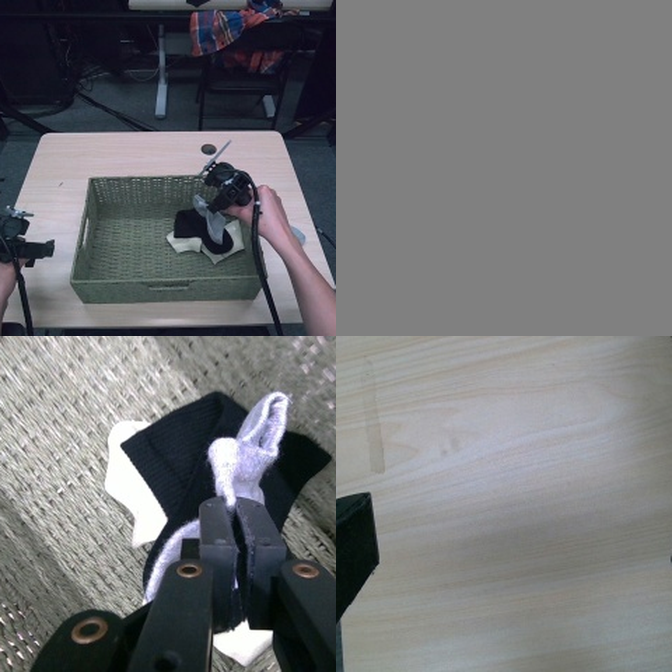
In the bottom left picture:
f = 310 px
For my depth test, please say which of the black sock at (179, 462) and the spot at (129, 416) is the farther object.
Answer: The spot at (129, 416)
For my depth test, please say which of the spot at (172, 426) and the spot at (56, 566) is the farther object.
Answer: The spot at (56, 566)
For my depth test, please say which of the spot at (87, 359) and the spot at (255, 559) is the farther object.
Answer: The spot at (87, 359)
